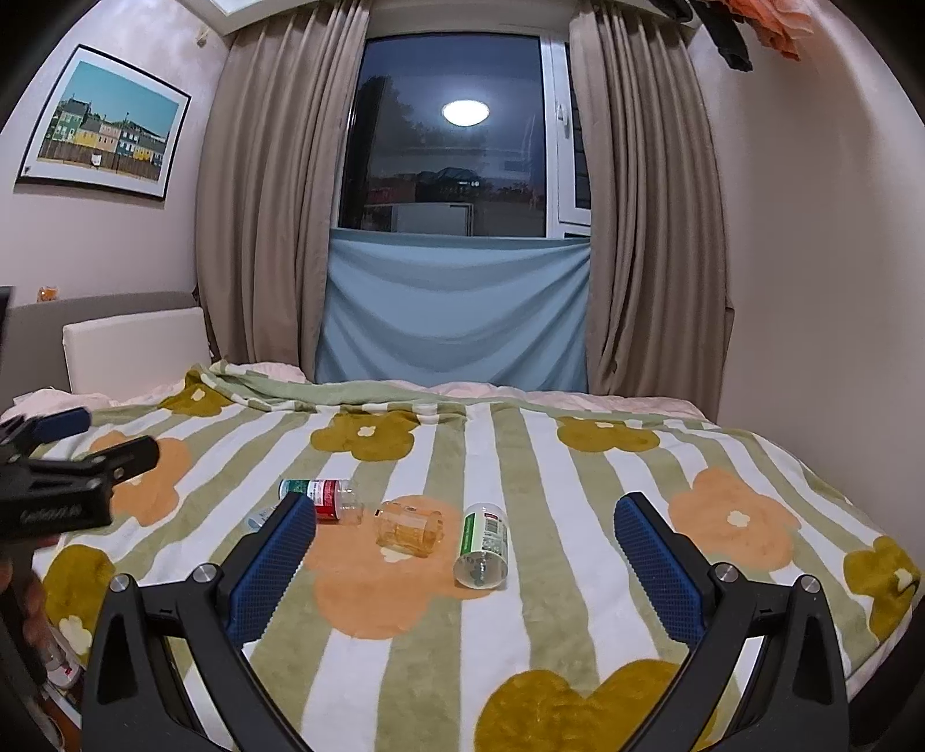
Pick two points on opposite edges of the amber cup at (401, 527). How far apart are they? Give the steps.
Real size ≈ 9.2 cm
Edges: (375, 521), (442, 537)
Size in pixels = √((442 − 375)² + (537 − 521)²) = 69 px
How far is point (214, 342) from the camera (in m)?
1.14
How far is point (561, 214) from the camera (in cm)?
124.0
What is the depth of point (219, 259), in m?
1.06
